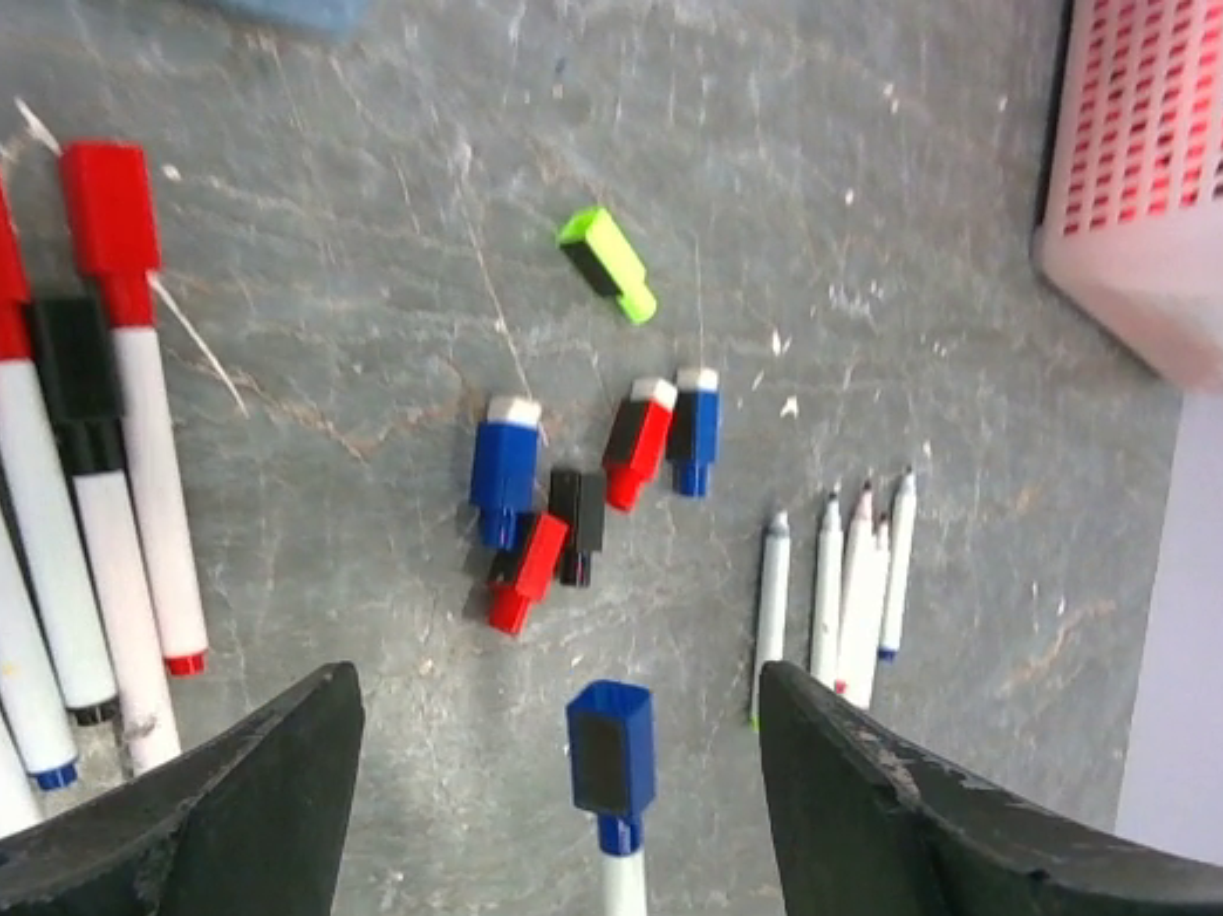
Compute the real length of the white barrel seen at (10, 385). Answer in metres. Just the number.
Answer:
0.067
